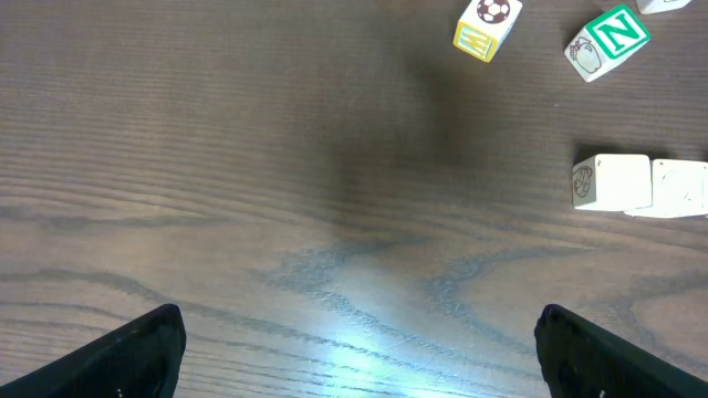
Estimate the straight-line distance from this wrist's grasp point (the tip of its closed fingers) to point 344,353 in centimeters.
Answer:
16.1

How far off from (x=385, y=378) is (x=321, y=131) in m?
0.18

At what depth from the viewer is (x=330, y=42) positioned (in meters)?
0.27

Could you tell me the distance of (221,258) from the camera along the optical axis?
0.853 feet

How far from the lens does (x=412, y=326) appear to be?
23.8 centimetres

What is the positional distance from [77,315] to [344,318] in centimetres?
20.3

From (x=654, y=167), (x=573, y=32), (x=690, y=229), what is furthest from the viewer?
(x=573, y=32)

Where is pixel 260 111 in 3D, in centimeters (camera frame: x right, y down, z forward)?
(-7.3, -6.7, 27.3)

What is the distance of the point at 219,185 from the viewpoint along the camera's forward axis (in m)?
0.27

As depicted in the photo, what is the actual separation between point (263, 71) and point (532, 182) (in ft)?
0.70

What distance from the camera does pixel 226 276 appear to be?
25.8cm

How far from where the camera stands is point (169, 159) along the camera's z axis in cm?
27.6

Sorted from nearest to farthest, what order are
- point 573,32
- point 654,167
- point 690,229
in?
point 654,167
point 690,229
point 573,32

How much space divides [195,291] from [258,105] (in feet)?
0.48

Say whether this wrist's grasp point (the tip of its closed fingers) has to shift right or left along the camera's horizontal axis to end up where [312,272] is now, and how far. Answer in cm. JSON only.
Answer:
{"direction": "left", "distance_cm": 3.0}

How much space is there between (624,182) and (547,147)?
0.05 m

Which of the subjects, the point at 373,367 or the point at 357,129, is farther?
the point at 357,129

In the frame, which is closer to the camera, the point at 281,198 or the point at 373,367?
the point at 373,367

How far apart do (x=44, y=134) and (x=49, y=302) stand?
5.34 inches

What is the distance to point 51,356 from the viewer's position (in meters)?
0.27

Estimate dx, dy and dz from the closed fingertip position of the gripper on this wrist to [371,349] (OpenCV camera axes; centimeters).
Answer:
(1.1, 6.6, 14.4)

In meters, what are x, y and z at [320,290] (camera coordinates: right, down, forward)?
(-0.025, 0.062, 0.248)

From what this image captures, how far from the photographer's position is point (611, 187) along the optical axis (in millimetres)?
207

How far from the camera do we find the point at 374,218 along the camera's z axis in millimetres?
251

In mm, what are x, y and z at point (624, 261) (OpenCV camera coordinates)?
(172, 40, 229)

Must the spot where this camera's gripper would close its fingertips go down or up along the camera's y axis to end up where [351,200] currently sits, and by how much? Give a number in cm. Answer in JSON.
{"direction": "up", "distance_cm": 3.3}
